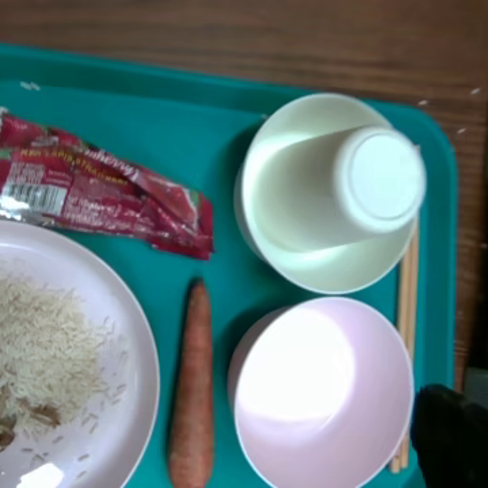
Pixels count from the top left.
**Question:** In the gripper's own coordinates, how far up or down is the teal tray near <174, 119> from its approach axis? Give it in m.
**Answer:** The gripper should go 0.020 metres up.

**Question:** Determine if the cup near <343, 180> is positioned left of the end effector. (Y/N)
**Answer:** N

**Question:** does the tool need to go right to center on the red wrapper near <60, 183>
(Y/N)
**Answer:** N

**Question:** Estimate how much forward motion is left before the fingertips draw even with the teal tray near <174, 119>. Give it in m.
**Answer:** Approximately 0.218 metres.

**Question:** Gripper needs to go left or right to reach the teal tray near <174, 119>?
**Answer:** Left, as far as I can tell.

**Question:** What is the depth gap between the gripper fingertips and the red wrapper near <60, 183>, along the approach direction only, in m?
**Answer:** Approximately 0.161 metres.

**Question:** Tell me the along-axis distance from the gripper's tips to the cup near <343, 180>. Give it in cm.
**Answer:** That'd be 13.9 centimetres.

